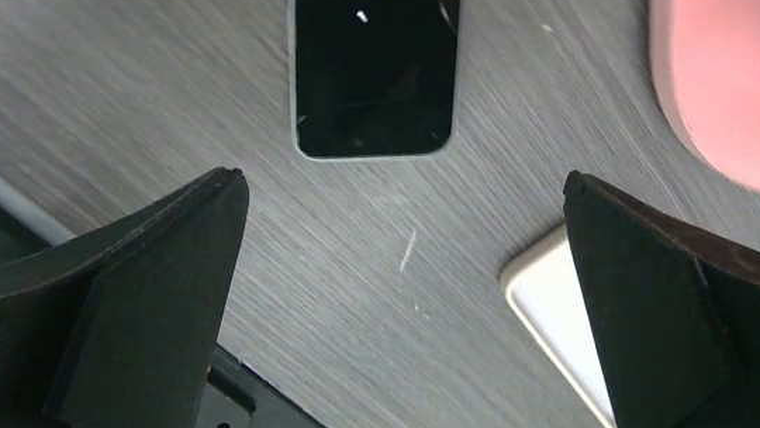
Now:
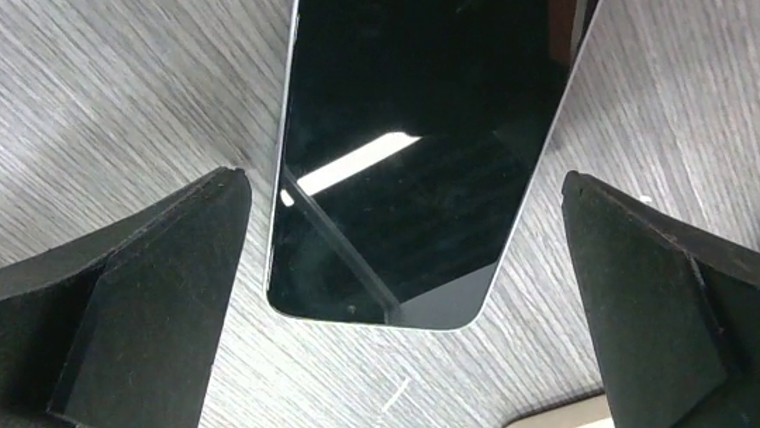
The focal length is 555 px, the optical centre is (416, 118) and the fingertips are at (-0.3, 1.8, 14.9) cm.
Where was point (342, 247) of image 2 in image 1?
[345, 88]
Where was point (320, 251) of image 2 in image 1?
[330, 91]
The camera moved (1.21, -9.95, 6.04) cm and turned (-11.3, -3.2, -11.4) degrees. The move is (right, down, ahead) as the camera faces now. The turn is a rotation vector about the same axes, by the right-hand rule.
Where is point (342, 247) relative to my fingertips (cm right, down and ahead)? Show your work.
Match in image 1: (345, 88)
Lens distortion: small
With the camera's turn undone = (345, 88) rotated by (11.3, 3.2, 11.4) degrees = (393, -34)
Parallax in y = -34 - 247 = -281 px
Pixels from centre = -34 - 118 = -152 px
Depth = (focal length * move down - pixels from centre * move ahead) / parallax = (555 * (-9.95) - (-152) * 6.04) / (-281) = (-5522.25 - (-918.08)) / (-281) = -4604.17 / (-281) = 16.4 cm
Right of the camera = (x - centre x) * depth / focal length = (342 - 416) * 16.4 / 555 = -2.2 cm
Down from the camera = (y - centre y) * depth / focal length = (247 - 118) * 16.4 / 555 = 3.8 cm
Offset = (right, down, depth) - fingertips = (-2.2, 3.8, 16.4) - (-0.3, 1.8, 14.9) = (-1.9, 2.0, 1.5) cm
Would closing now pinch that exact spot? no
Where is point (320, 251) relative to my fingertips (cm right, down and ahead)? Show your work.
Match in image 1: (330, 91)
Lens distortion: small
With the camera's turn undone = (330, 91) rotated by (11.3, 3.2, 11.4) degrees = (377, -34)
Parallax in y = -34 - 251 = -285 px
Pixels from centre = -34 - 118 = -152 px
Depth = (focal length * move down - pixels from centre * move ahead) / parallax = (555 * (-9.95) - (-152) * 6.04) / (-285) = (-5522.25 - (-918.08)) / (-285) = -4604.17 / (-285) = 16.2 cm
Right of the camera = (x - centre x) * depth / focal length = (320 - 416) * 16.2 / 555 = -2.8 cm
Down from the camera = (y - centre y) * depth / focal length = (251 - 118) * 16.2 / 555 = 3.9 cm
Offset = (right, down, depth) - fingertips = (-2.8, 3.9, 16.2) - (-0.3, 1.8, 14.9) = (-2.5, 2.1, 1.3) cm
Would closing now pinch that exact spot? no
